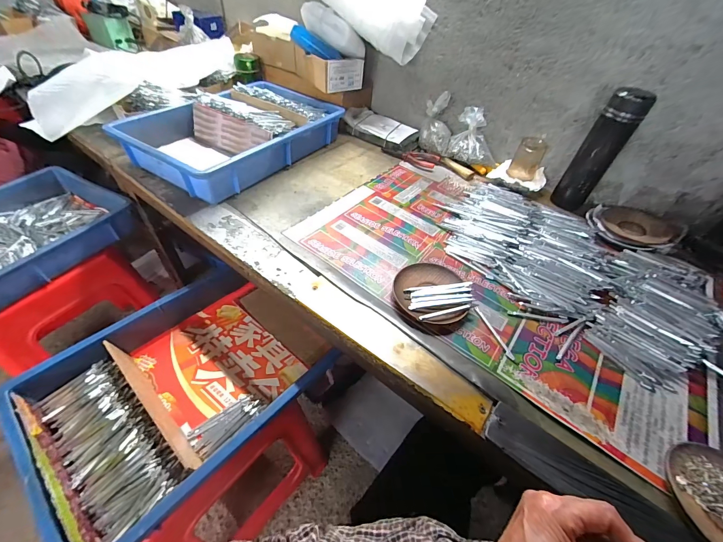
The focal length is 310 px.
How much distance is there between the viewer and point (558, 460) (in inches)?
12.68

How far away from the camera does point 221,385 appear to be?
512 millimetres

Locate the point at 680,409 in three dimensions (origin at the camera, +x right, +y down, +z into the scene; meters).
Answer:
(0.398, 0.174, 0.382)

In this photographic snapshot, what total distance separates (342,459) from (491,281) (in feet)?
2.285

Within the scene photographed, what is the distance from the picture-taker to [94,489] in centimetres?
38.5

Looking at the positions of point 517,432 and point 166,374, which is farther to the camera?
point 166,374

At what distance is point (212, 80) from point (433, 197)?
2.271ft

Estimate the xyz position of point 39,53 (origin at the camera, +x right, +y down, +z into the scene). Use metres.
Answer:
(-1.200, -0.810, 1.139)

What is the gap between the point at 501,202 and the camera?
0.630m

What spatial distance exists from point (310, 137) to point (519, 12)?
19.13 inches

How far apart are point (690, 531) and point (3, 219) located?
1.218 m

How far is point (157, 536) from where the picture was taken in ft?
1.321

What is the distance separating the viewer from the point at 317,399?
932 millimetres

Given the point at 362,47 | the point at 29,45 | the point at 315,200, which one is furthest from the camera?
the point at 29,45

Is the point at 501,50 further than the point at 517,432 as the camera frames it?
Yes

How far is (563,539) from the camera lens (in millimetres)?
218

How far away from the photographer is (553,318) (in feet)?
1.505

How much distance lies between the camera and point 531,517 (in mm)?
231

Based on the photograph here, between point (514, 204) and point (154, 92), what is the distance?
2.754 ft

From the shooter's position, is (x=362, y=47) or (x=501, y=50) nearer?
(x=501, y=50)

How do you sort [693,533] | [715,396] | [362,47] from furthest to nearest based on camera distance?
[362,47] → [715,396] → [693,533]

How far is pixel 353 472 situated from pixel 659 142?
1053 mm

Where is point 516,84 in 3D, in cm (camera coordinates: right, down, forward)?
(34.2, -41.0, 67.4)
